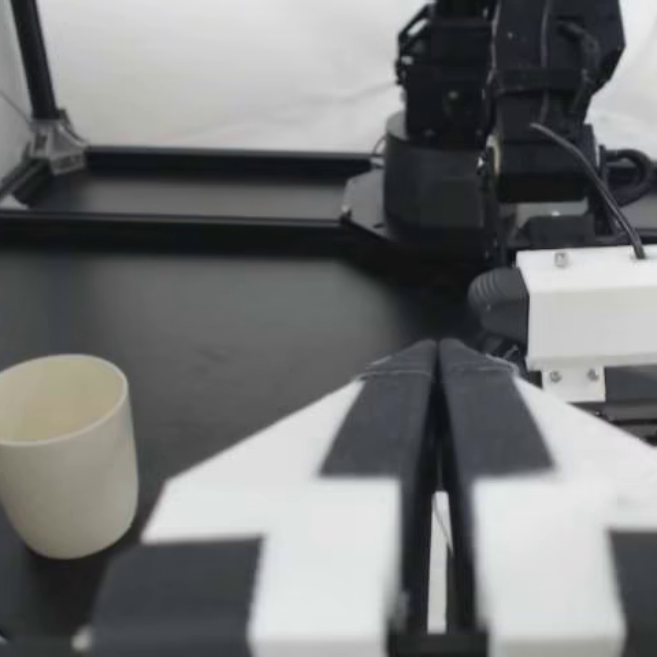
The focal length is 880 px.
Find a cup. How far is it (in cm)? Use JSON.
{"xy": [58, 452], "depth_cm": 40.9}
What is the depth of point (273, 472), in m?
0.07
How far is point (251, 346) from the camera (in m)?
0.60
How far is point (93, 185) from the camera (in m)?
0.79
